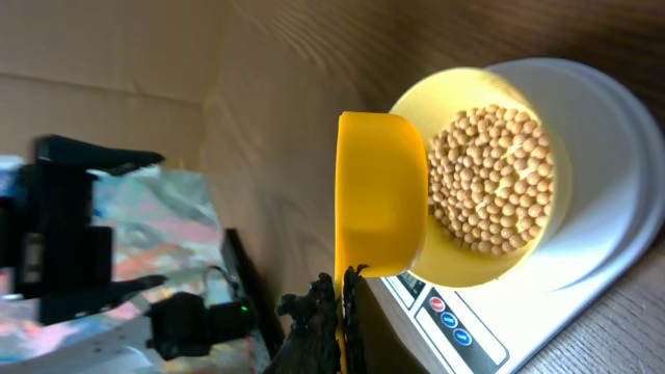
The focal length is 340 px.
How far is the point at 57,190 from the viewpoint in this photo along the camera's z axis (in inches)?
9.94

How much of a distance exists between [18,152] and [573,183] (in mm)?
1046

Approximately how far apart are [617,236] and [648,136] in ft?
0.16

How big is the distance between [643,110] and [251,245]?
571 mm

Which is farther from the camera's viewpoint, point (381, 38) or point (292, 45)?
point (292, 45)

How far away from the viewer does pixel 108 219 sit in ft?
3.14

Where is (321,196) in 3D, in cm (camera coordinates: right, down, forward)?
(-1.0, 1.5, 43.6)

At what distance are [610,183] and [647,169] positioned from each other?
1.6cm

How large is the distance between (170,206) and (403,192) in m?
1.06

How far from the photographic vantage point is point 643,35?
18.0cm

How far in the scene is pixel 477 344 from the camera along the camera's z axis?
23.3 centimetres

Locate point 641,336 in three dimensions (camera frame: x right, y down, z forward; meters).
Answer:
(0.165, 0.080, 0.177)

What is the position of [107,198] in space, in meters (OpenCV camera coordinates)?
(-0.612, 0.038, 0.923)

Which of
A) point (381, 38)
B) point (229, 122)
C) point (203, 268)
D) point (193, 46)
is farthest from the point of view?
point (203, 268)

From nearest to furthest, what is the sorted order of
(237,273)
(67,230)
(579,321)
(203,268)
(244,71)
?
(579,321)
(67,230)
(237,273)
(244,71)
(203,268)

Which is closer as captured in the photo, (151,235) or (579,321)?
(579,321)

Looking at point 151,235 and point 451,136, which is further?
point 151,235

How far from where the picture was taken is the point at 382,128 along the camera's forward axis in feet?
0.37

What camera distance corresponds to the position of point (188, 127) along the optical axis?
91.6 cm

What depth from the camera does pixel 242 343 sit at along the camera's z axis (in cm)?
54.2

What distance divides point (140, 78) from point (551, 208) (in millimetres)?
893

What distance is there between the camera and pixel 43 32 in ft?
2.22

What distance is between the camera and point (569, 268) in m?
0.17
